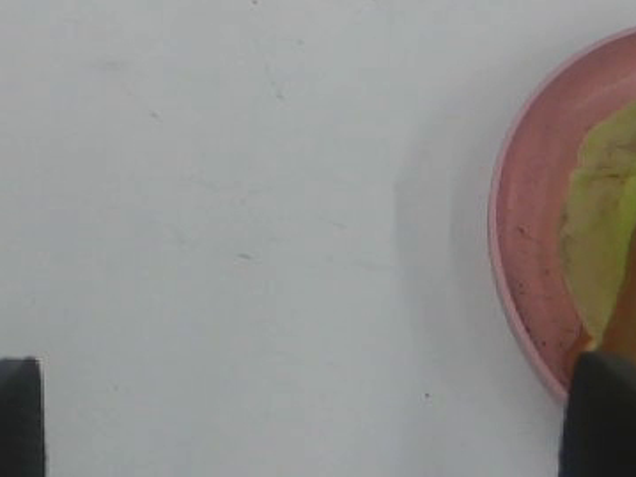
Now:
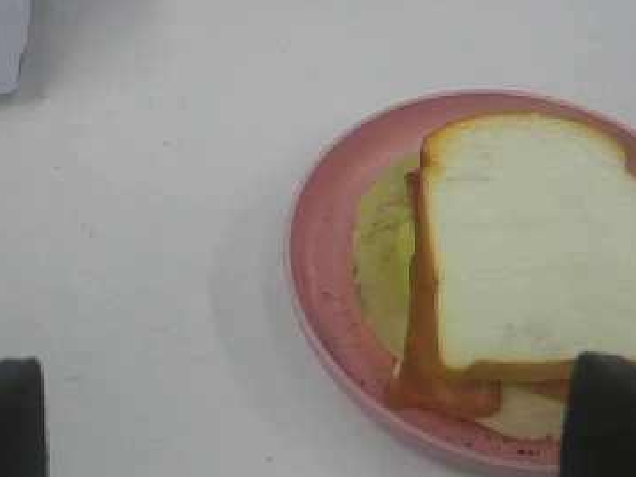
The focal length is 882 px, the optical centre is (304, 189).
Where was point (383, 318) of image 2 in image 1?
[584, 282]
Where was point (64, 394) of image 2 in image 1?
[230, 272]
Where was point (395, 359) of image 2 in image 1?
[590, 335]
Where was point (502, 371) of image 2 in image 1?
out of view
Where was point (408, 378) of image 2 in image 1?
hidden
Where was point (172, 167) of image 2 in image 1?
[378, 30]
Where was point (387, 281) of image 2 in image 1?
[599, 242]
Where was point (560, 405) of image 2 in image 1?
out of view
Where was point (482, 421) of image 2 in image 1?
out of view
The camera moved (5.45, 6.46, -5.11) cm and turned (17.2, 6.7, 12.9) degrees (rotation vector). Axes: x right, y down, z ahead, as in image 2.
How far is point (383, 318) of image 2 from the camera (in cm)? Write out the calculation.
In image 1: (584, 282)
Lens distortion: small
Corrected for the turn = (584, 282) rotated by (-17.2, -6.7, -12.9) degrees = (534, 499)
Disparity in y = 499 − 318 = 181 px
Pixels from centre = 499 − 189 = 310 px
Depth = (focal length × move down − pixels from centre × move ahead) ÷ disparity = (882 × 6.46 − 310 × (-5.11)) ÷ 181 = (5697.72 − (-1584.1)) ÷ 181 = 7281.82 ÷ 181 = 40.2 cm
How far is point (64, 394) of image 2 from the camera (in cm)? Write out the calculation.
In image 1: (230, 272)
Lens distortion: small
Corrected for the turn = (230, 272) rotated by (-17.2, -6.7, -12.9) degrees = (169, 586)
Disparity in y = 586 − 394 = 192 px
Pixels from centre = 586 − 189 = 397 px
Depth = (focal length × move down − pixels from centre × move ahead) ÷ disparity = (882 × 6.46 − 397 × (-5.11)) ÷ 192 = (5697.72 − (-2028.67)) ÷ 192 = 7726.39 ÷ 192 = 40.2 cm
